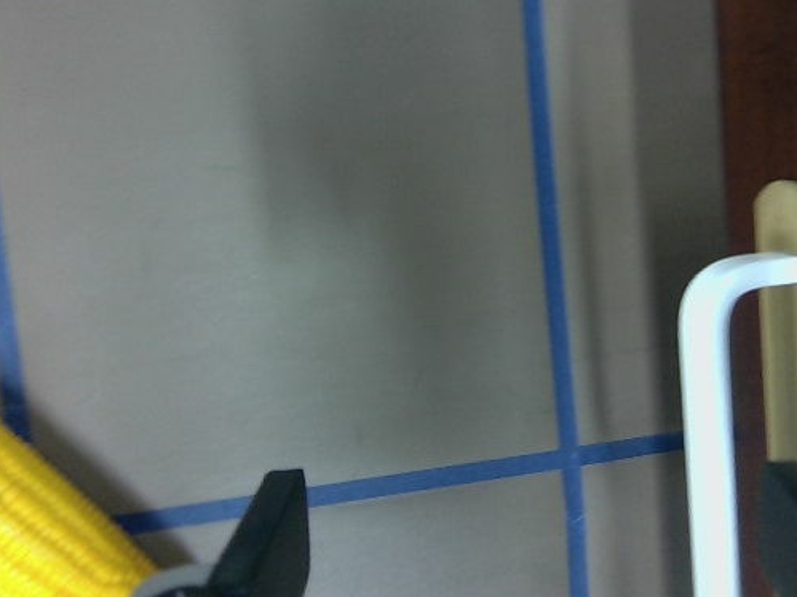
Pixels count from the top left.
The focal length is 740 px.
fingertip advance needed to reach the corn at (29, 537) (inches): 4.6
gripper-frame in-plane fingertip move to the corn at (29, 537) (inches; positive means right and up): -7.3, -3.2
